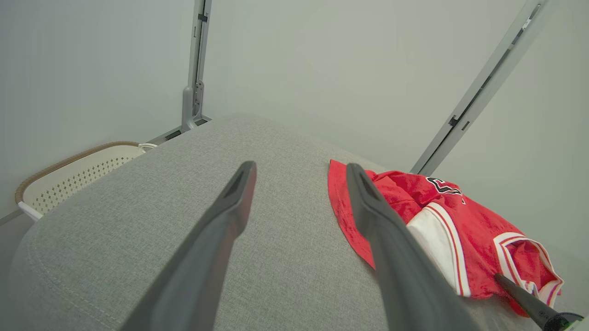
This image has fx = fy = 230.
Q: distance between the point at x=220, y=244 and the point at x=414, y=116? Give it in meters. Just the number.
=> 0.876
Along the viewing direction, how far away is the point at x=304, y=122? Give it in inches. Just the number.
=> 36.7
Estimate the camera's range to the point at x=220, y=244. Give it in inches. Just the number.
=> 2.7
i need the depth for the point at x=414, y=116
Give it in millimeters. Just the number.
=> 796
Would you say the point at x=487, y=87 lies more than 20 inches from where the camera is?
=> yes
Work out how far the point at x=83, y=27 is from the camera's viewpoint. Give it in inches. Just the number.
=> 18.0
